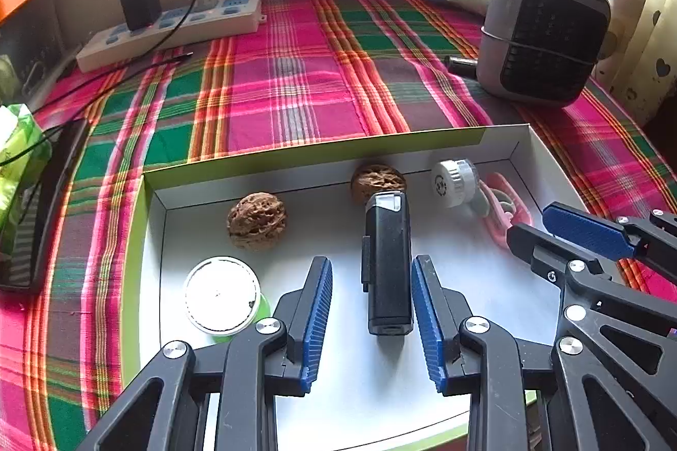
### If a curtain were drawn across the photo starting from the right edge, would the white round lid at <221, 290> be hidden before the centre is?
no

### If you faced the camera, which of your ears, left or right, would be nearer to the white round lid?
right

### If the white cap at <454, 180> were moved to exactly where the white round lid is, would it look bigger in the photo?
yes

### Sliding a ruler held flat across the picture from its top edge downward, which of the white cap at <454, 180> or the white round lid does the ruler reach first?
the white cap

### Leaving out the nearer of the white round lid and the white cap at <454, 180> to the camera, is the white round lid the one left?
no

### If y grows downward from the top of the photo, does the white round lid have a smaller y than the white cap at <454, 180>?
no

